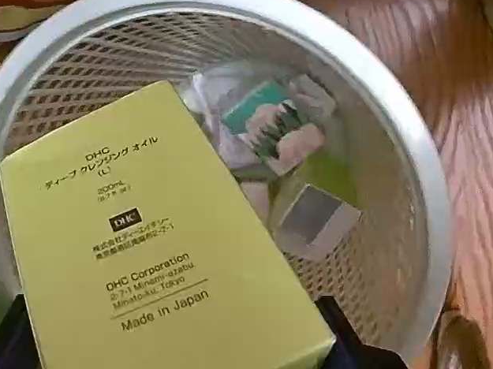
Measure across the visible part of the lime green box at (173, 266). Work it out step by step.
Actual span ≈ 5.2 cm
Edge pixels: (35, 336), (261, 223)
Span in the image = √((261 - 35)² + (336 - 223)²) = 253 px
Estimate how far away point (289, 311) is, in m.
0.085
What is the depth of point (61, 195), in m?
0.114
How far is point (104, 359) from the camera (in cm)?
8.6
